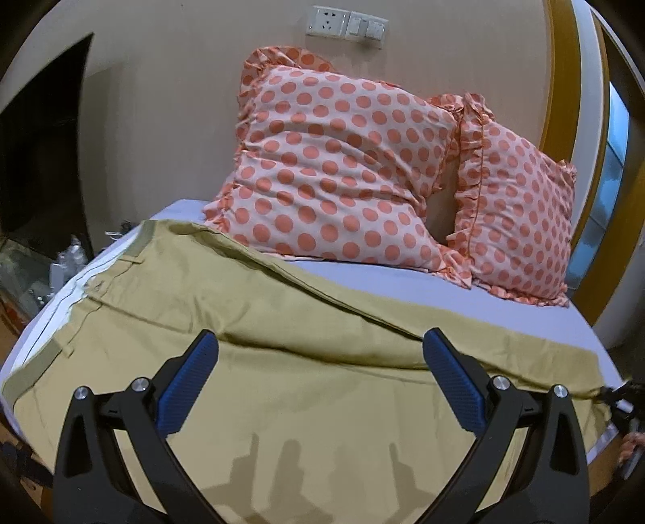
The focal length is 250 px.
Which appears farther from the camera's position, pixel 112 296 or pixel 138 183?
pixel 138 183

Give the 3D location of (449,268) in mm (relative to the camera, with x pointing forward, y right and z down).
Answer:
(448, 256, 11)

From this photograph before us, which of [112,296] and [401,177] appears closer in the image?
[112,296]

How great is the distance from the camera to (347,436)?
16.9 centimetres

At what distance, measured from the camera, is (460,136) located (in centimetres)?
44.5

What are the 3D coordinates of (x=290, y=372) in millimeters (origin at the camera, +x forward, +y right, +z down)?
(214, -29, 101)

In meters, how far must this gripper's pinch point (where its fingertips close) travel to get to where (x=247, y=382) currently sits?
0.115

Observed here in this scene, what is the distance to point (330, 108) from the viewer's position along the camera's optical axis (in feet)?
1.292

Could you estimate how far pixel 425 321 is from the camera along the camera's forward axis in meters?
0.280

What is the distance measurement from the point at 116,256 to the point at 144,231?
0.235 ft

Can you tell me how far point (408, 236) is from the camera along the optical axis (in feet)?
1.374

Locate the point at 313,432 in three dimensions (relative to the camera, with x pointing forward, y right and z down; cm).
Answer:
(16.8, -0.7, 13.9)

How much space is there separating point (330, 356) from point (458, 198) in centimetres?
46.9

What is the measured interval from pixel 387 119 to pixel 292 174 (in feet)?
0.701

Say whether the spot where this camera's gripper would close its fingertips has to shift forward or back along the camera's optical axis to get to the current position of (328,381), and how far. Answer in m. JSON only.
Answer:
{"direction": "forward", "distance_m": 0.084}

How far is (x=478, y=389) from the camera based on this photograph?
2.45 inches

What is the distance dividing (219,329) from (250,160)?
0.311m

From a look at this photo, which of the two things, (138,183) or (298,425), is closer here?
(298,425)

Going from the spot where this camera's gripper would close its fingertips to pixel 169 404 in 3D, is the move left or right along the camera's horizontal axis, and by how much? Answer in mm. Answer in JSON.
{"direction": "left", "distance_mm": 49}

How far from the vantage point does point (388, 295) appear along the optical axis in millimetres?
354

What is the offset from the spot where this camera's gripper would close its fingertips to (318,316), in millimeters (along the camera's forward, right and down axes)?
(125, -3, 21)

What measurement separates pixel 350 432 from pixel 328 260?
0.911 feet

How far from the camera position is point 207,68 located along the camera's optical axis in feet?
1.331

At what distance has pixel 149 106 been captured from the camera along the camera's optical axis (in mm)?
437

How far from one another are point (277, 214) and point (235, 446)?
32.3cm

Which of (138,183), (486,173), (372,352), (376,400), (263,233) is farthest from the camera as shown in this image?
(138,183)

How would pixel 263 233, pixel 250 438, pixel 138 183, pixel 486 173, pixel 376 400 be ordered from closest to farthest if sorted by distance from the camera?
pixel 250 438 → pixel 376 400 → pixel 263 233 → pixel 486 173 → pixel 138 183
